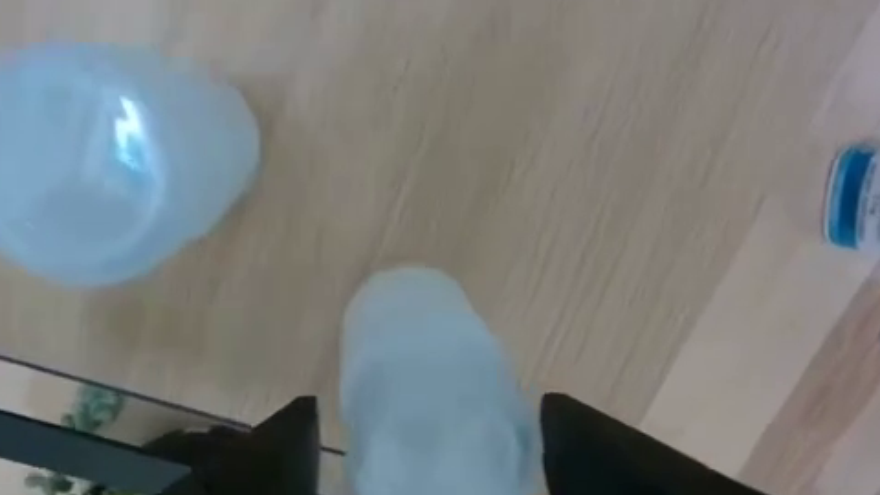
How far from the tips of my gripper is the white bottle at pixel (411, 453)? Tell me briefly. The distance separating the white bottle at pixel (411, 453) from the fingertips is 1.7 cm.
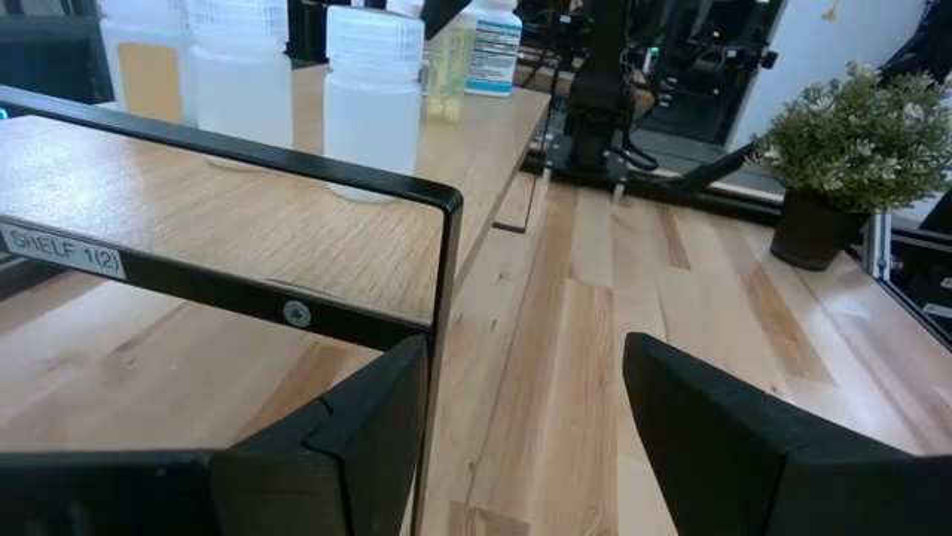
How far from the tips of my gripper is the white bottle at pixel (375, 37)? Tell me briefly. The distance separating the white bottle at pixel (375, 37) from the fingertips is 10.8 cm.
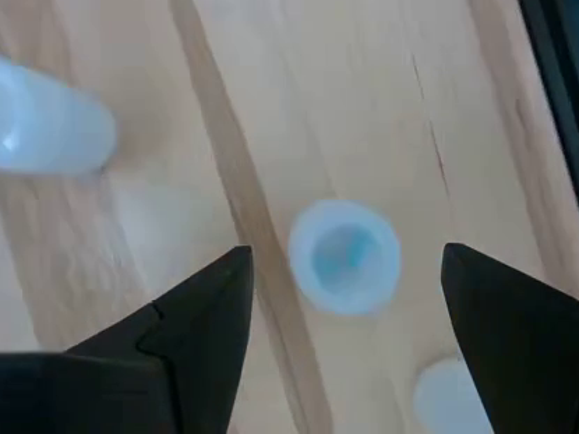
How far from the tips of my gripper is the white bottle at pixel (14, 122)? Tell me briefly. The distance separating the white bottle at pixel (14, 122) from the fingertips is 10.1 cm.
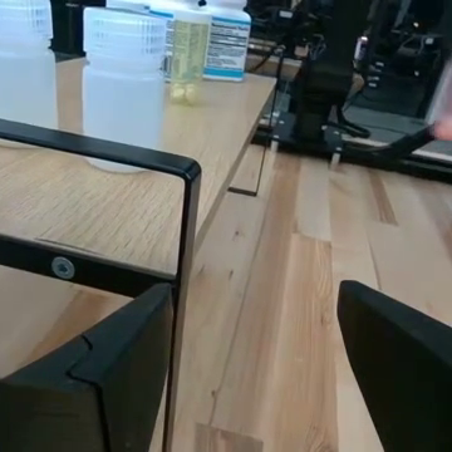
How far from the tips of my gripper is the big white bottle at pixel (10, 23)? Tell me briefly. The distance separating the big white bottle at pixel (10, 23) from the fingertips is 14.4 cm.
